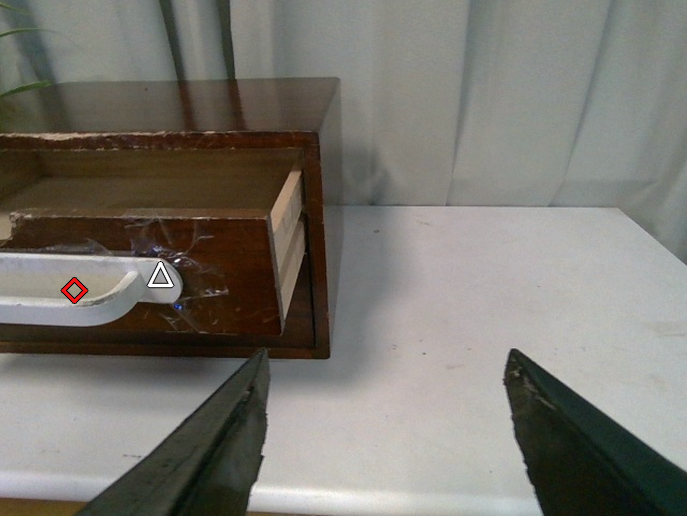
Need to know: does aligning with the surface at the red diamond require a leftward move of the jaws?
yes
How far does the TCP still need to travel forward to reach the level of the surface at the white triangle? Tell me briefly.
That'd be 12.3 centimeters.
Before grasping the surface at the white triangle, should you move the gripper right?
no
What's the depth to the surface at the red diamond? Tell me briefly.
24.2 centimeters from the camera.
